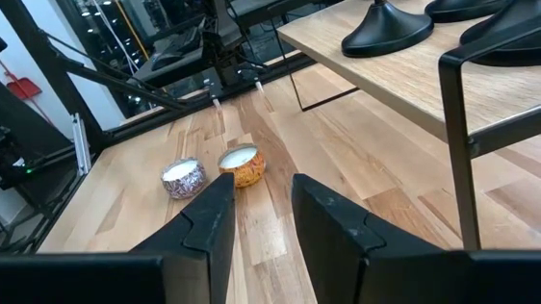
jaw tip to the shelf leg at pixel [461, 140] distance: 3.3 inches
